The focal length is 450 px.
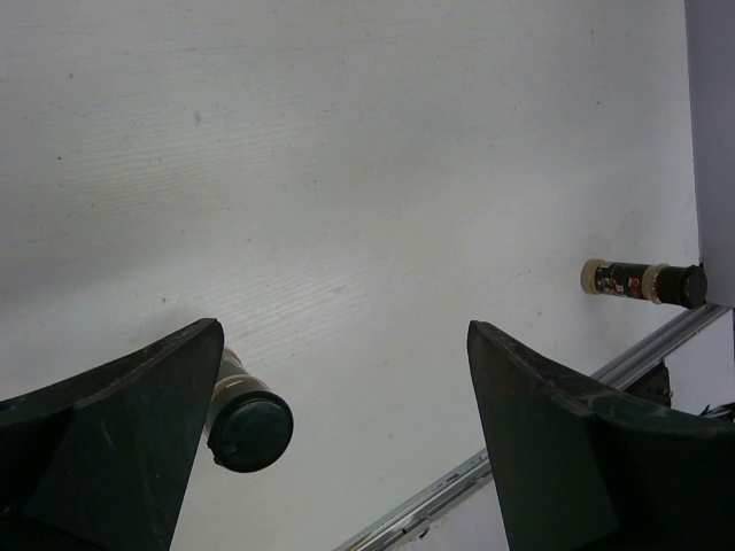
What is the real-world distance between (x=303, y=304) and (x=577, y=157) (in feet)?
1.103

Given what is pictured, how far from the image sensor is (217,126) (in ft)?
0.958

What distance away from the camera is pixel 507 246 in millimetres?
433

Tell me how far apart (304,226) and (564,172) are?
0.967 feet

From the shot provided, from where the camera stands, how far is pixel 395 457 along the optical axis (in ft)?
1.291

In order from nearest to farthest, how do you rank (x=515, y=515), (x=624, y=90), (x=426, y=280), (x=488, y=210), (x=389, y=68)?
1. (x=515, y=515)
2. (x=389, y=68)
3. (x=426, y=280)
4. (x=488, y=210)
5. (x=624, y=90)

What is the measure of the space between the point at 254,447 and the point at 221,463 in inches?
0.65

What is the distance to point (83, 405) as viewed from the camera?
0.078 meters

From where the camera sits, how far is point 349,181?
0.343 meters

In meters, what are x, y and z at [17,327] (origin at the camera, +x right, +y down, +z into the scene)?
(-0.192, 0.027, 0.250)

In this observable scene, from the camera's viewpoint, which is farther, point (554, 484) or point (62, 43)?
point (62, 43)

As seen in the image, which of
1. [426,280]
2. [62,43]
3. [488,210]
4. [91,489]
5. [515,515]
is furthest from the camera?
[488,210]

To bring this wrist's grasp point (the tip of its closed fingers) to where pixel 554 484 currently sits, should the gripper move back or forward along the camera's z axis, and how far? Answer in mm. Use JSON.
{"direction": "back", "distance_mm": 66}

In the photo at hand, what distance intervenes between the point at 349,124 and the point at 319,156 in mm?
36

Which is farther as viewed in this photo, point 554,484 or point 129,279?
point 129,279

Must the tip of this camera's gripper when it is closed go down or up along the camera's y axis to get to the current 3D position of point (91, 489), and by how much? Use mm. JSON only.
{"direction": "down", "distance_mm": 21}

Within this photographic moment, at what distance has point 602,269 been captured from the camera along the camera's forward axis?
479 millimetres

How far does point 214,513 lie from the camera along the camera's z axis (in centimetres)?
31.8

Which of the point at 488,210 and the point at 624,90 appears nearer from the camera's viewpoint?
the point at 488,210

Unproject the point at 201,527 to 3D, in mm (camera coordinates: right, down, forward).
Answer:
(-111, 174, 314)

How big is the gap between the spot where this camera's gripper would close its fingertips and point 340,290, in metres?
0.200

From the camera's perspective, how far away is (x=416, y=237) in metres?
0.379

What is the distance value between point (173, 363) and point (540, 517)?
0.091 meters

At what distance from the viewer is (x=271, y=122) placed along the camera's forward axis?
1.014 feet

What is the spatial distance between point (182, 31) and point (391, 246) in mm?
207

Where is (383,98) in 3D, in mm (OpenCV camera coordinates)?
(19, -141, 350)

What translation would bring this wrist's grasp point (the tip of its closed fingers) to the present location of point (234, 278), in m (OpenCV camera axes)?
(-0.079, -0.018, 0.158)
